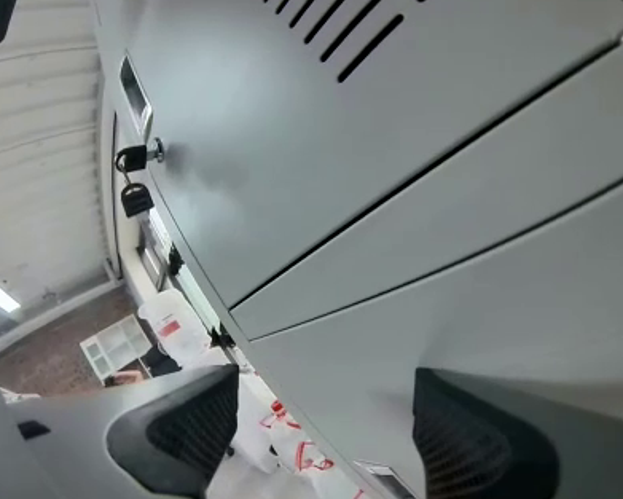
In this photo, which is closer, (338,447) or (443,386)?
(443,386)

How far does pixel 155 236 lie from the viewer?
264.0 cm

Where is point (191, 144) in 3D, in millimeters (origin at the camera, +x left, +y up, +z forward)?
(78, 68, 142)

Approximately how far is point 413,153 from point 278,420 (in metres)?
1.115

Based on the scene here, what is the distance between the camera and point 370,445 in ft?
0.499

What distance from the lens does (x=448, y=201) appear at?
6.8cm

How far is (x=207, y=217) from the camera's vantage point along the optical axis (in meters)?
0.159

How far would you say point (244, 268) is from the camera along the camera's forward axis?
153mm

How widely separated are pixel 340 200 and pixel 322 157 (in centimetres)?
1.8

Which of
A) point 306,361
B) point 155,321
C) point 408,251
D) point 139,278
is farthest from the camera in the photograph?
point 139,278

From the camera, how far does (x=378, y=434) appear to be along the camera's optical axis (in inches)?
5.49

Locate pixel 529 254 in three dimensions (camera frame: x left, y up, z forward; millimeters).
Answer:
(-66, -1, 57)

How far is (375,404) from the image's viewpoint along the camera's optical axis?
12.7 cm

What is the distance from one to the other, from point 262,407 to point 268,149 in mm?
1619

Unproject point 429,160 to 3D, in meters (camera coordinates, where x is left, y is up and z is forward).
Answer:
(-0.036, 0.028, 0.067)

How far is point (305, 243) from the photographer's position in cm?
11.2

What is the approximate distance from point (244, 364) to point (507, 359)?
2335mm

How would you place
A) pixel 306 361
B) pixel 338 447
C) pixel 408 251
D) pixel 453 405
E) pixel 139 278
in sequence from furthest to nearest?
pixel 139 278, pixel 338 447, pixel 306 361, pixel 408 251, pixel 453 405

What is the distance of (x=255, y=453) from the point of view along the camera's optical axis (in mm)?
1147

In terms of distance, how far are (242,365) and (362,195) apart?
2342mm

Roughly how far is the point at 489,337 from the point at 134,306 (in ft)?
15.745

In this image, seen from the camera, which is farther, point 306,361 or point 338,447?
point 338,447
